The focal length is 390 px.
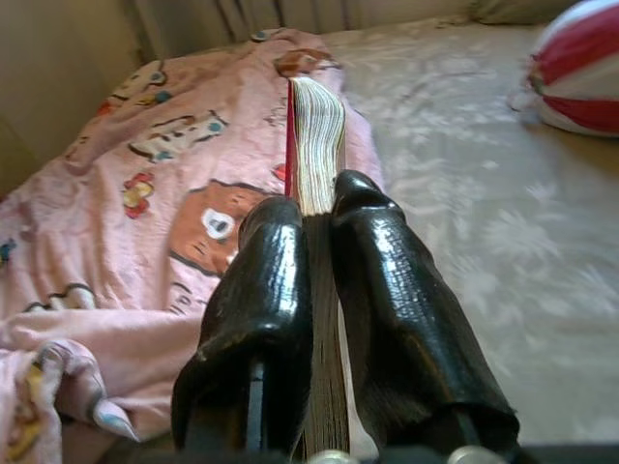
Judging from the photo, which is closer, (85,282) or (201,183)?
(85,282)

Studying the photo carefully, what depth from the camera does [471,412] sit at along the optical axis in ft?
0.214

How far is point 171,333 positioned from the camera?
38.6 cm

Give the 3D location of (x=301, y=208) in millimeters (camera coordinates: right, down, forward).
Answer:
(-1, -5, 93)

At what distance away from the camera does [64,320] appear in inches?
15.96

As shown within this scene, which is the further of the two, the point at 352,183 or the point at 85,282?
the point at 85,282

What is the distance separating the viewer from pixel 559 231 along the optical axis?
1.650 feet

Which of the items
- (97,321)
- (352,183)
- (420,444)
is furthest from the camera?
(97,321)

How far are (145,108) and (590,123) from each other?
2.920 ft

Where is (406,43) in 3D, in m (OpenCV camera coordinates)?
(0.276, -0.512, 1.050)

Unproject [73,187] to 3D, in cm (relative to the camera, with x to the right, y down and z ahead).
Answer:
(-44.4, -8.1, 73.4)

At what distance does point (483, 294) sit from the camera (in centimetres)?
45.4

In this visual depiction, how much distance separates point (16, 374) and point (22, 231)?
383 mm

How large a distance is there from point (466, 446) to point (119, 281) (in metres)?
0.533

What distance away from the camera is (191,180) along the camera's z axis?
0.691 metres

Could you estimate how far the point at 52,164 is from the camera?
0.801 meters

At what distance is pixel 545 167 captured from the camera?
59.3 cm

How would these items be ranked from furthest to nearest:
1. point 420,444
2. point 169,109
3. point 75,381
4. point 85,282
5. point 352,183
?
point 169,109 > point 85,282 > point 75,381 > point 352,183 > point 420,444

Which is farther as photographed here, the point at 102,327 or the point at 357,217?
the point at 102,327

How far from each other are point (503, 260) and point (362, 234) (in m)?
0.479

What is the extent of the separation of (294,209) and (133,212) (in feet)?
2.075

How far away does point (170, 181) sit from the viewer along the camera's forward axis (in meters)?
0.704

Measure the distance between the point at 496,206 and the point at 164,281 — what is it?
47.6cm
